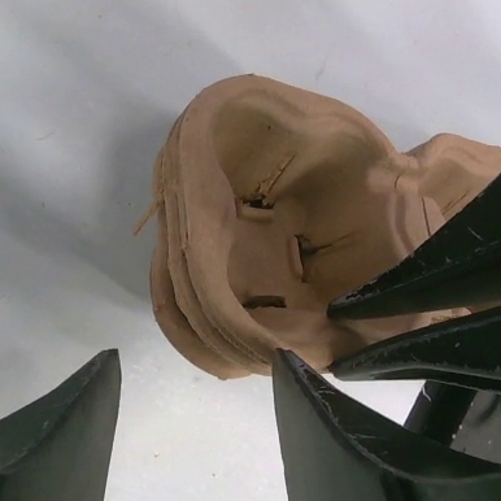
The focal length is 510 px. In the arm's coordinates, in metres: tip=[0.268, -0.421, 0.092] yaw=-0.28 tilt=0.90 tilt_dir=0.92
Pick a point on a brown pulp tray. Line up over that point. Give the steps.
Brown pulp tray: pixel (287, 222)
Going straight down, the gripper lands at: (181, 340)
Error right in the image ≈ 0.066 m
Error up in the image ≈ 0.041 m
Image right, in the arm's axes = (cos(yaw), sin(yaw)) = (cos(-0.28), sin(-0.28)) = (0.961, -0.276)
Image up, in the arm's axes = (-sin(yaw), cos(yaw)) = (0.276, 0.961)
Move = error right × image right + error up × image up = 0.066 × (0.961, -0.276) + 0.041 × (0.276, 0.961) = (0.075, 0.021) m
New position = tip + move = (0.268, -0.421) + (0.075, 0.021) = (0.343, -0.400) m
Length of the move = √(0.075² + 0.021²) = 0.078 m
Lined up to begin with (within 0.02 m)? 0.078 ≥ 0.02, so no
